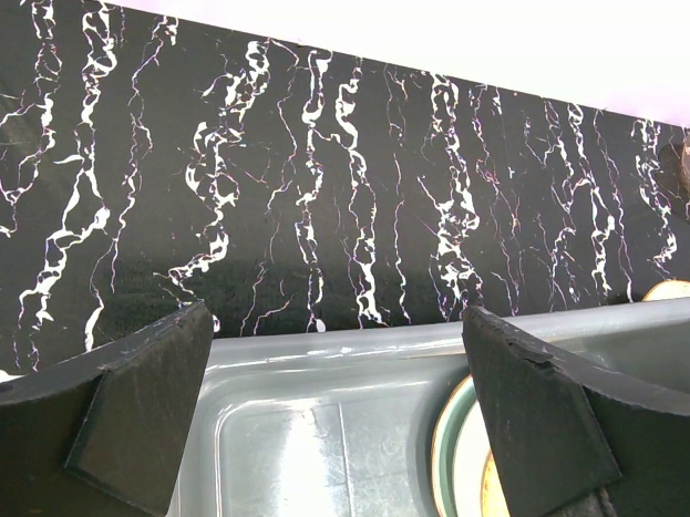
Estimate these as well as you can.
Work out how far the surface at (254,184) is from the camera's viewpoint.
around 44.1 cm
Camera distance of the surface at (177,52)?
around 46.0 cm
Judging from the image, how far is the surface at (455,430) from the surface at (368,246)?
around 19.8 cm
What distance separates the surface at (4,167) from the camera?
around 37.7 cm
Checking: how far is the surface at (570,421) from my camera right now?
around 8.2 cm
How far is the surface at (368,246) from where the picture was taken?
around 45.8 cm
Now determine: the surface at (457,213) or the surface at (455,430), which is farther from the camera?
the surface at (457,213)
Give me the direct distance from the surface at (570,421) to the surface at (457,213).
around 43.9 cm
